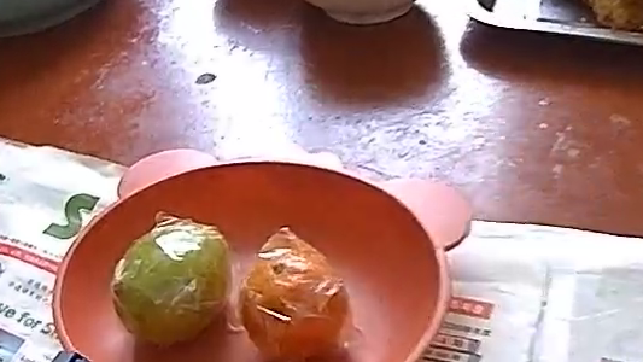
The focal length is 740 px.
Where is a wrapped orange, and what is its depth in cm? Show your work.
Location: (297, 296)
Edge pixels: (254, 259), (333, 354)
Apparent span = sqrt((333 - 254)**2 + (354 - 259)**2) = 124 px
Actual span ~ 4.3 cm
Depth = focal length * actual span / apparent span = 740 * 4.3 / 124 = 25.7 cm
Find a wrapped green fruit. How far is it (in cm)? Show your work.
Location: (171, 280)
Edge pixels: (111, 281), (232, 281)
Apparent span = 232 - 111 = 121 px
Actual span ~ 4.5 cm
Depth = focal length * actual span / apparent span = 740 * 4.5 / 121 = 27.5 cm
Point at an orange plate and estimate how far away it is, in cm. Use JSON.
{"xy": [101, 239], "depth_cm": 29.7}
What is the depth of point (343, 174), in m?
0.314
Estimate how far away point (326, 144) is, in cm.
37.7
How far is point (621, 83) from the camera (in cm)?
40.3
